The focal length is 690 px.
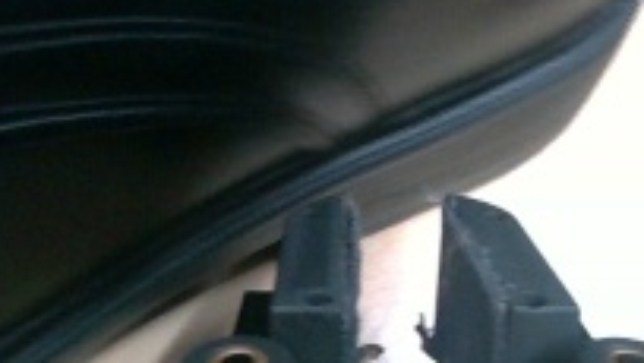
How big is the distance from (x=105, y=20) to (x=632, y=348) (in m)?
0.07

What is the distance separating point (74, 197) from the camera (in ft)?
0.30

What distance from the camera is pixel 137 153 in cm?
9.3

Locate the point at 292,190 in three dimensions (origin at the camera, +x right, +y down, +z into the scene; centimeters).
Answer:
(-0.5, 0.2, 10.9)

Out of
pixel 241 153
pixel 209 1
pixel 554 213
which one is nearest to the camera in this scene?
pixel 209 1

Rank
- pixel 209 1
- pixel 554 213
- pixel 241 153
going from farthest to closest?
pixel 554 213
pixel 241 153
pixel 209 1

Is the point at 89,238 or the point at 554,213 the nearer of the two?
the point at 89,238

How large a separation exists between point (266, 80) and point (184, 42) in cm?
1.5

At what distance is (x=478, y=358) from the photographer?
0.08 meters

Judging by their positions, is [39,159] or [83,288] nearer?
[39,159]

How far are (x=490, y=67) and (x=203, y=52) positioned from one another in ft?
0.20

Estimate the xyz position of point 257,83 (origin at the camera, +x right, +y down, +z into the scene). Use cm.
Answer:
(-0.9, -1.3, 9.6)

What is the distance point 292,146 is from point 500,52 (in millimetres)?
42

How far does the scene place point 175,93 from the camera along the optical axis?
89mm

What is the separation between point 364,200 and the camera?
12.9cm

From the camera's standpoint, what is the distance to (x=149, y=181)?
0.10 m

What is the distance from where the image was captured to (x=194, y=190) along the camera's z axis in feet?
0.35

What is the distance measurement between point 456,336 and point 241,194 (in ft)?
0.14

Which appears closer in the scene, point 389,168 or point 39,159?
point 39,159

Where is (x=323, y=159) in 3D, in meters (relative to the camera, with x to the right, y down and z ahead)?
(0.000, -0.003, 0.111)

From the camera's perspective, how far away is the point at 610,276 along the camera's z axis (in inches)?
5.72

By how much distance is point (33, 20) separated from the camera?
73 mm
